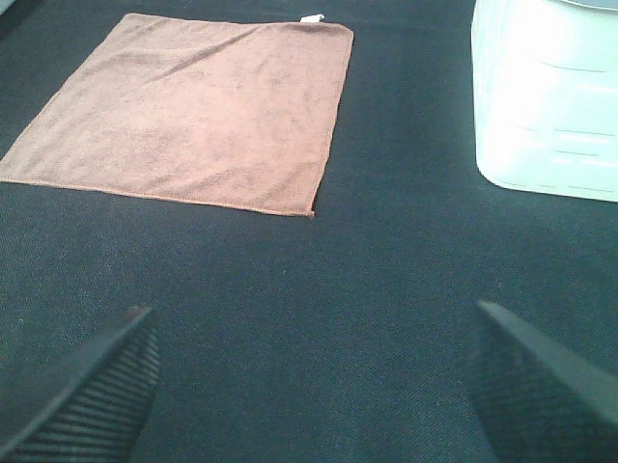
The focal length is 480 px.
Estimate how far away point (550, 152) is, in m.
0.42
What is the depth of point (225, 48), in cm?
62.4
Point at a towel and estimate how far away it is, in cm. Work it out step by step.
Location: (185, 111)
Endpoints: (60, 89), (334, 122)
Apparent size = sqrt((334 - 60)^2 + (122 - 89)^2) = 276 px
Actual size ≈ 32.5 cm
Depth = focal length * actual size / apparent size = 480 * 32.5 / 276 = 56.5 cm
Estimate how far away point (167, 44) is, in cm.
63.1
